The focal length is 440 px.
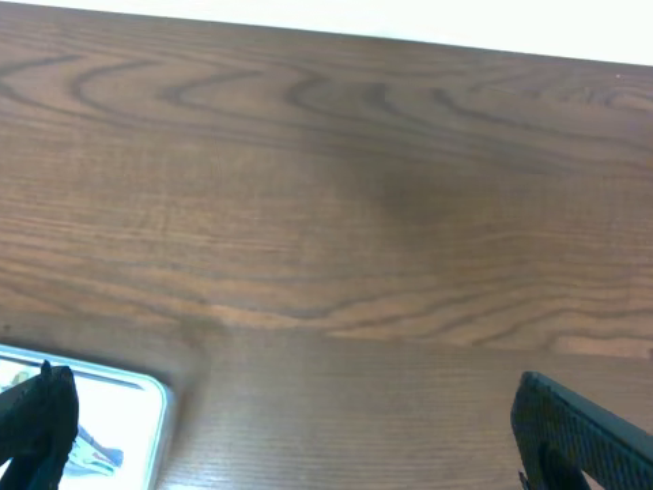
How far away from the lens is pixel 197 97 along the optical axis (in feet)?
1.570

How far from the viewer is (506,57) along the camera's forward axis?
536mm

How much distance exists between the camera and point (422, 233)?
0.465 metres

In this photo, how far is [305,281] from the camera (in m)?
0.438

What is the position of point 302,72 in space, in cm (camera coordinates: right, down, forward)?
(-2.8, -19.6, 50.1)

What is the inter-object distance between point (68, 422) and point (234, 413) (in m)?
0.332

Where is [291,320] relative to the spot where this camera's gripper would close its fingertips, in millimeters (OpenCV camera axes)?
(-27, 38, 332)

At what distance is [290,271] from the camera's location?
17.28 inches

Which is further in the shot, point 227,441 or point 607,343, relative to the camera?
point 607,343

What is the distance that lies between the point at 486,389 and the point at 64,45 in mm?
581

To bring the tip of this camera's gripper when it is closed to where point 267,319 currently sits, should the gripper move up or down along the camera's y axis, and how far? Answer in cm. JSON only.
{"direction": "down", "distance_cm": 3.7}

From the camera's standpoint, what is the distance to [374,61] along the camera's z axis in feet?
1.690

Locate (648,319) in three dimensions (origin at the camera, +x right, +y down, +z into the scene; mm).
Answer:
(324, 75, 468)

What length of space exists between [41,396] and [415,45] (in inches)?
21.40

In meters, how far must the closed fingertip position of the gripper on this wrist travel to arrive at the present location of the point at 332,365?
0.335

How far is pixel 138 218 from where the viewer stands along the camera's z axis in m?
0.435

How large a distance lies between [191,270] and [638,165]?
0.503 metres

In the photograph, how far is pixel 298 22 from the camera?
1.671ft

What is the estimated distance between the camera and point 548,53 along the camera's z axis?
0.546 meters

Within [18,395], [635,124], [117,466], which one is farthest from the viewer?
[635,124]

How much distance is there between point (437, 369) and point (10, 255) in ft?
1.415

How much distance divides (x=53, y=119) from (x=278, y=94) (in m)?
0.245

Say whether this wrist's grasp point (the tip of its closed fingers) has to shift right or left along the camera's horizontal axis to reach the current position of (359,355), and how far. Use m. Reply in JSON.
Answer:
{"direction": "right", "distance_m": 0.038}

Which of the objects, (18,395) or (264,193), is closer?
(18,395)

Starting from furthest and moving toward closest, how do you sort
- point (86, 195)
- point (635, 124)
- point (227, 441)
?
point (635, 124)
point (86, 195)
point (227, 441)

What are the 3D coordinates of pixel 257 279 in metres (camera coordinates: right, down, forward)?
(-0.068, 0.034, 0.433)

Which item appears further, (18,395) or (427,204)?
(427,204)
